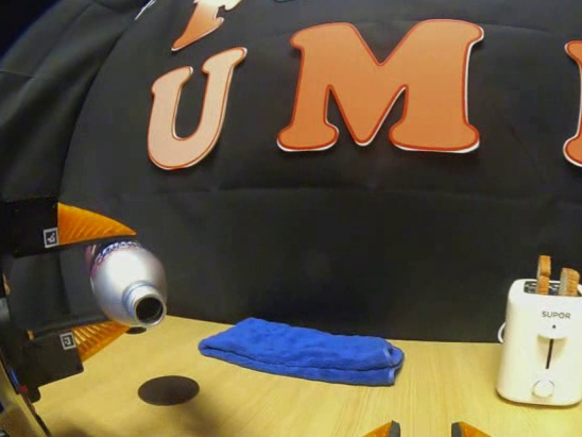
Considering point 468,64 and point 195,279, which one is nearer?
point 468,64

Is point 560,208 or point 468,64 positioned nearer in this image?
point 560,208

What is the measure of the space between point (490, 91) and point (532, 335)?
1.599 ft

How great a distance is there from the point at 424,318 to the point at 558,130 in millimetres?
496

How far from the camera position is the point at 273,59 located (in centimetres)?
70.8

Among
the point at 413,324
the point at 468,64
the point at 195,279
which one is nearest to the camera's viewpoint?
the point at 468,64

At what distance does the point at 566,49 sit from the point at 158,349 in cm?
105.7

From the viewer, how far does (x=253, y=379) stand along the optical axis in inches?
20.03

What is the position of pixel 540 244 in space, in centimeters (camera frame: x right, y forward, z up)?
(44.2, 49.1, -3.8)

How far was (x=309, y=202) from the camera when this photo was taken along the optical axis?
682mm

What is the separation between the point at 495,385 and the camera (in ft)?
1.273

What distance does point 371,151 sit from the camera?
0.628m

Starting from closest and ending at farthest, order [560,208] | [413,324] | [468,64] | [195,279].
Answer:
[560,208]
[468,64]
[413,324]
[195,279]

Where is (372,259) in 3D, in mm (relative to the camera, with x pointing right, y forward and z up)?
(157, 638, -91)

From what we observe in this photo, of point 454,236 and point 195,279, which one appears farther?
point 195,279

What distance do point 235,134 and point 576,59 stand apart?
2.365ft

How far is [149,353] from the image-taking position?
0.615 metres

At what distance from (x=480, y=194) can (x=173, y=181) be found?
0.702 m

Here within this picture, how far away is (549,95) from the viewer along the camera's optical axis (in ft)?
1.496

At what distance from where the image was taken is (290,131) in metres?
0.688

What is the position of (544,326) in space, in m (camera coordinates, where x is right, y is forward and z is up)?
(0.292, 0.297, -0.141)

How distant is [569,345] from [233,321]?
0.704 metres

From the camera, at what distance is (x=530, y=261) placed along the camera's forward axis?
50.3 centimetres
